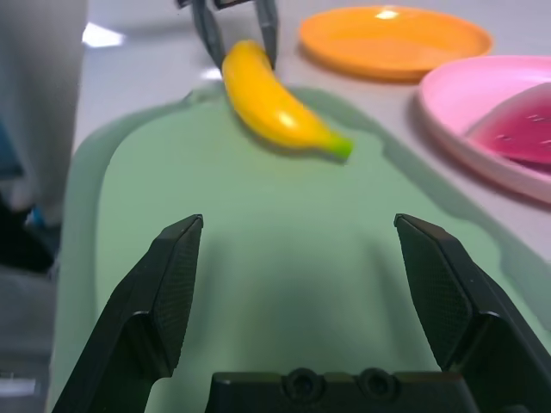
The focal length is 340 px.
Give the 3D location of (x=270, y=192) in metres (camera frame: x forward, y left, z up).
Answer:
(0.204, 0.000, 0.008)

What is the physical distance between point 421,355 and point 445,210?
92 mm

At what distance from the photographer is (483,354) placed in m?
0.08

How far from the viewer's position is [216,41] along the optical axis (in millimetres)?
287

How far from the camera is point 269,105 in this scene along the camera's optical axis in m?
0.22

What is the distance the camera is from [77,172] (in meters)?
0.22

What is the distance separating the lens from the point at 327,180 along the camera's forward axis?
21.3cm

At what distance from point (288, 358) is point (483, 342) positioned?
7.6 cm

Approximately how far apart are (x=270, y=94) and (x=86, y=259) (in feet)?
0.49

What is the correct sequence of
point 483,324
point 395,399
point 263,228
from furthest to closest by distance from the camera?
point 263,228, point 483,324, point 395,399

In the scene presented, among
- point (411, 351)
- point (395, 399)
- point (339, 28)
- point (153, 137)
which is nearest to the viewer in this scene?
point (395, 399)

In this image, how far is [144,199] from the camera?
0.20 metres

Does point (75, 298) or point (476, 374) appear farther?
point (75, 298)

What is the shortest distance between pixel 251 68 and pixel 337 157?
3.59 inches

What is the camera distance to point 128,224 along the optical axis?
18.4cm

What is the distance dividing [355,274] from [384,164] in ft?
0.31

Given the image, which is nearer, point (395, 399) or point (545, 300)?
point (395, 399)

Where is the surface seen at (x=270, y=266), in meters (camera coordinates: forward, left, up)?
(0.166, 0.000, -0.029)

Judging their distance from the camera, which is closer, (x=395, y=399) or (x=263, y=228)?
(x=395, y=399)

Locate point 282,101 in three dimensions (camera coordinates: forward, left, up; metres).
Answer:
(0.225, -0.008, 0.069)

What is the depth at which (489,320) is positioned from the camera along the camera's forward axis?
0.08m

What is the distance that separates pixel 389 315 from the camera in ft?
0.49

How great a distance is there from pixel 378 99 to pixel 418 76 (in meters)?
0.06
